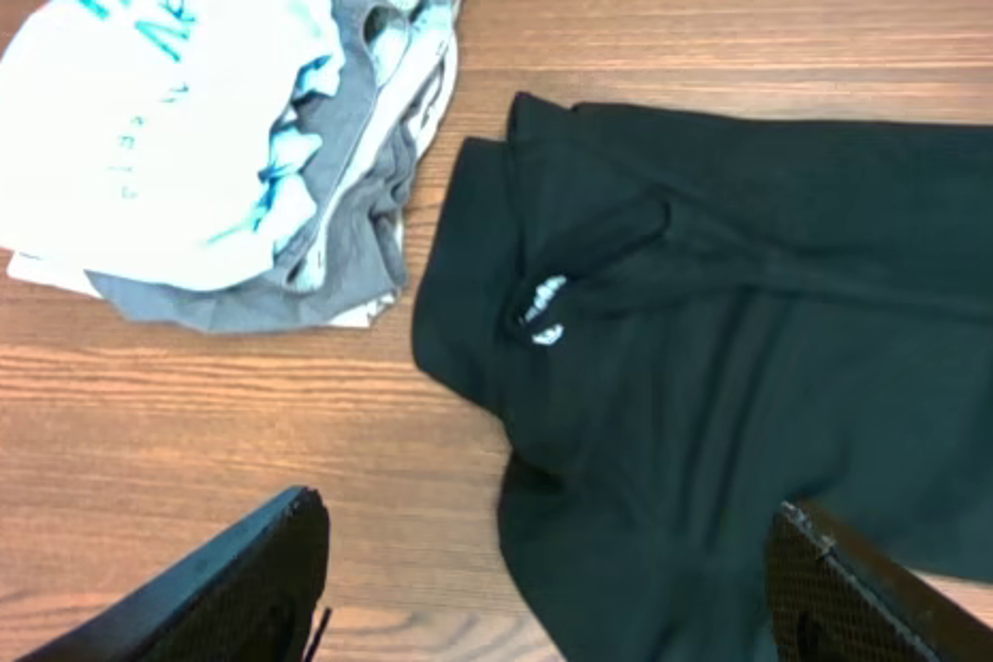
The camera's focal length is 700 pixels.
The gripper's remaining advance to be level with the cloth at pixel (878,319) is 33.0 centimeters.
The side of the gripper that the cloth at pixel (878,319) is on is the right.
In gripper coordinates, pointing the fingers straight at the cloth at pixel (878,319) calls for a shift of 21.7 centimeters to the right and 15.3 centimeters down.
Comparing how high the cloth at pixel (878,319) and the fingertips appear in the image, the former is higher.
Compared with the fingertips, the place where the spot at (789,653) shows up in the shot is lower.
